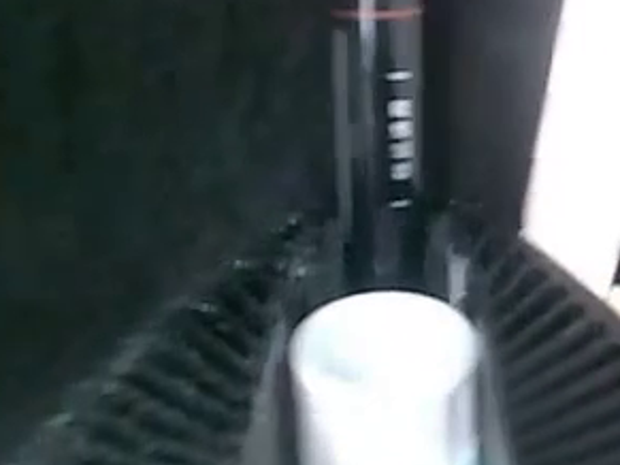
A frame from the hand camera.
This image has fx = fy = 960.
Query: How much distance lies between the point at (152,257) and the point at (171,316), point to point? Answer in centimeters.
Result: 2.7
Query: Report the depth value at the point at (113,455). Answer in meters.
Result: 0.093
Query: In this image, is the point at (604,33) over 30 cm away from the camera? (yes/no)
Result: no
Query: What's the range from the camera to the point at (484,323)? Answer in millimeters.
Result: 106
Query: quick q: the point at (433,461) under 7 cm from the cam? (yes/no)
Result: no
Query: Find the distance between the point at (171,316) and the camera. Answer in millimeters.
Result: 109
